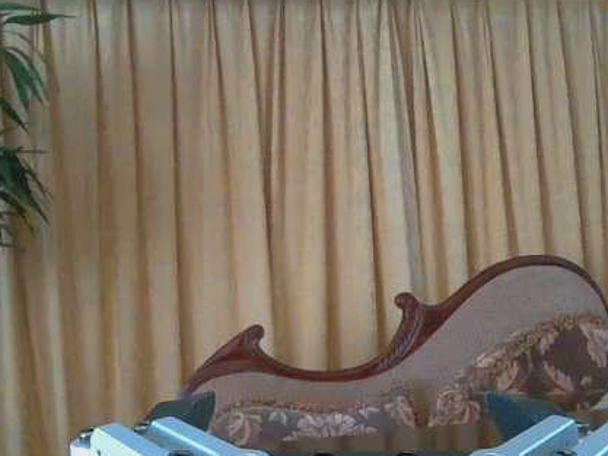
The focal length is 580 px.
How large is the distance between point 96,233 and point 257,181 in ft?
2.385

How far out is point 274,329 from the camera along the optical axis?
2532 mm

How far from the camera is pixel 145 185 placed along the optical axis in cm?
254.8

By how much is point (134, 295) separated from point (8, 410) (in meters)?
0.693

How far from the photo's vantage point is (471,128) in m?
2.768

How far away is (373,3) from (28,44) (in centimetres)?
153.8

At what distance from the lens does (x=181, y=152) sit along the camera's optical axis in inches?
101.88

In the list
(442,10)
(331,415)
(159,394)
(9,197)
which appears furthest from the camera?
(442,10)

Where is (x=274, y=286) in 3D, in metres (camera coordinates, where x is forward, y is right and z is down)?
(2.565, -0.129, 0.263)

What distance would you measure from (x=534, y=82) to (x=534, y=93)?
0.189 ft

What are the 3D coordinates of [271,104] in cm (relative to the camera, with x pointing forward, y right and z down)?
(264.7, -14.3, -55.6)

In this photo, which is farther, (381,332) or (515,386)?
(381,332)

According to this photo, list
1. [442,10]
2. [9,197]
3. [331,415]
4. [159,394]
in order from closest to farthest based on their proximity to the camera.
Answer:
[331,415]
[9,197]
[159,394]
[442,10]

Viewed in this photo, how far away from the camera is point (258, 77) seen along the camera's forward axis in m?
2.651

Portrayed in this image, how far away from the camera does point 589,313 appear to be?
6.257ft

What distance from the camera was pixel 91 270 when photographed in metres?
2.487

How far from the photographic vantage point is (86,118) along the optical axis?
8.351 ft

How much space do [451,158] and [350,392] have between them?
4.289ft

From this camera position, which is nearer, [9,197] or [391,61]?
[9,197]

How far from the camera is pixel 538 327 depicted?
1873 mm

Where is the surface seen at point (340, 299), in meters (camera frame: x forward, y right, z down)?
(2.603, 0.167, 0.328)

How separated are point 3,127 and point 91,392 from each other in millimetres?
1185
